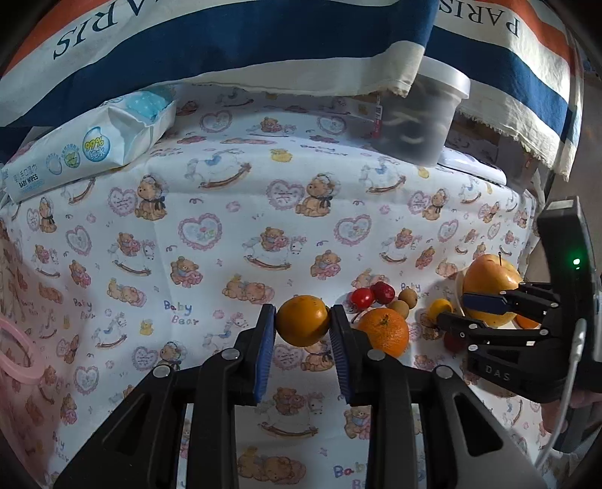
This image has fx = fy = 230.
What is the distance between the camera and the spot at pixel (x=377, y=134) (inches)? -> 8
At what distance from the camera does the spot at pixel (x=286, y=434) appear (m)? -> 0.13
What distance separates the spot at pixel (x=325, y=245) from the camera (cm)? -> 21
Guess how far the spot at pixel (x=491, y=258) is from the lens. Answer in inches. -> 8
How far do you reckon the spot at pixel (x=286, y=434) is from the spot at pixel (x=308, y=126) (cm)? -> 29
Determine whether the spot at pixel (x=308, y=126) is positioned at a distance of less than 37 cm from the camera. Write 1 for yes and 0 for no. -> 1
